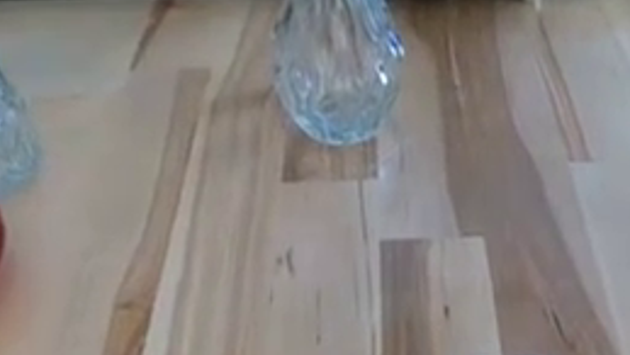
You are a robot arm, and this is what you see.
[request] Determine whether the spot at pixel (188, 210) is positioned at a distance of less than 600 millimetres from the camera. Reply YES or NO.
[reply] YES
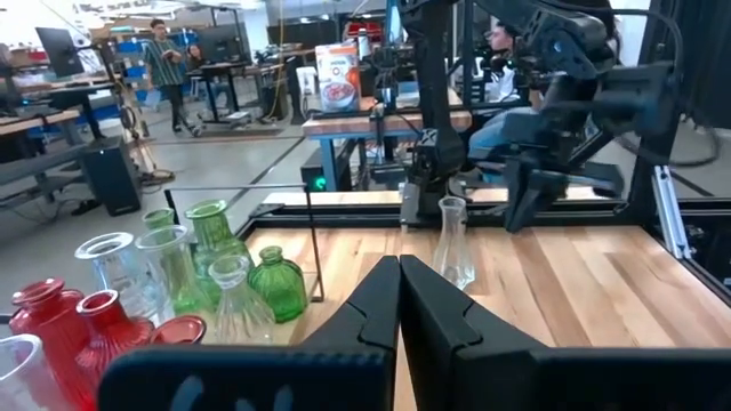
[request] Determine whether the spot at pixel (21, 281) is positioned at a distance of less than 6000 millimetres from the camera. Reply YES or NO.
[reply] YES
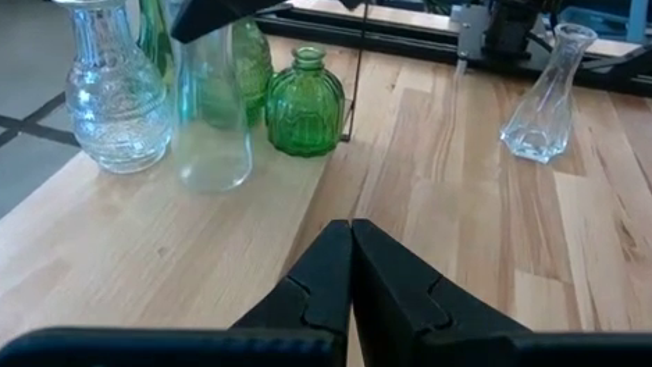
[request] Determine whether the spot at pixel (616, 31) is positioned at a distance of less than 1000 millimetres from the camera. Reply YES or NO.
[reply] NO
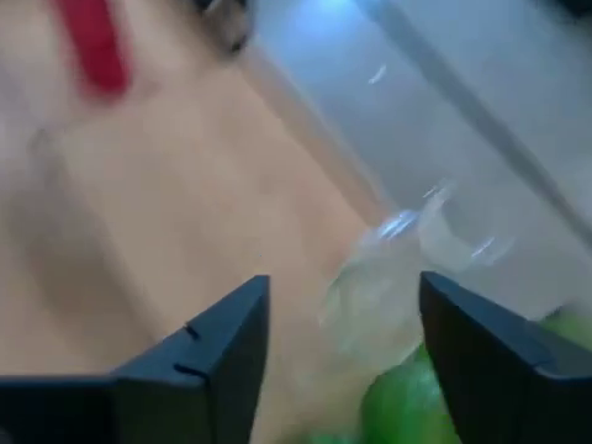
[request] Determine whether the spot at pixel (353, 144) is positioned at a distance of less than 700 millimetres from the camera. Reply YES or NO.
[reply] NO
